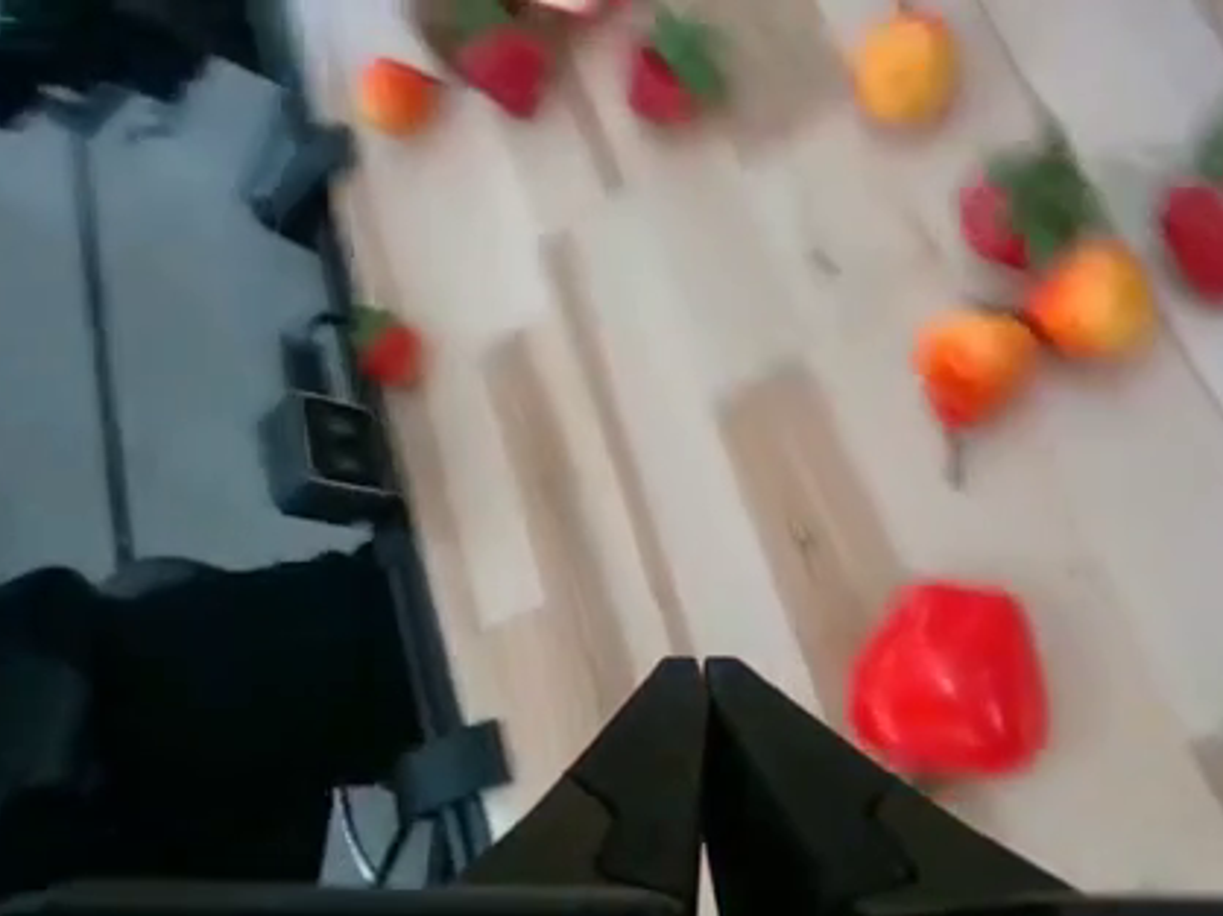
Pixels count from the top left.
1. Would you mind estimating how wide the glossy red fruit at <949, 712> is?
50 mm
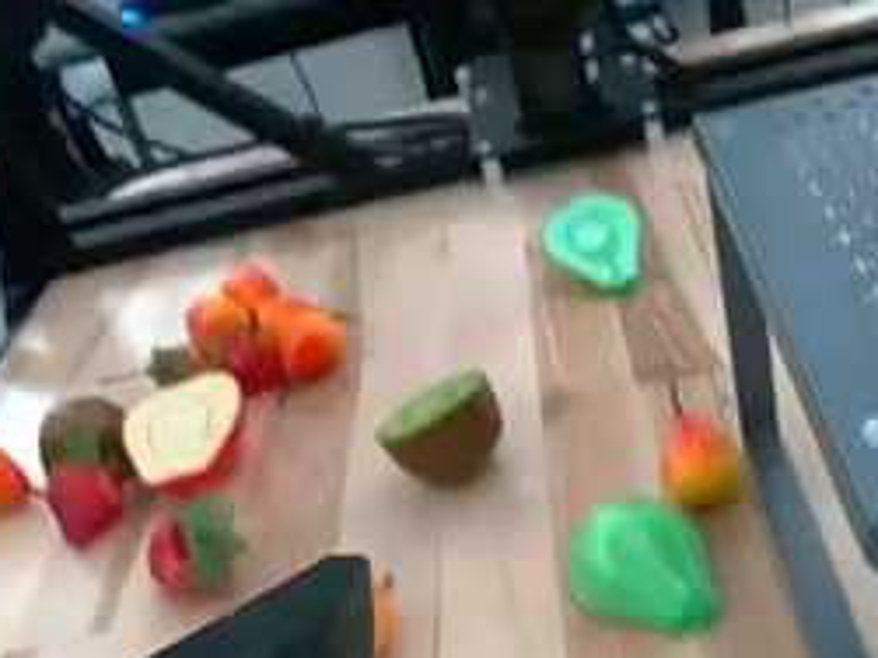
2. Would you mind estimating how wide the green fruit at <589, 236> is?
50 mm
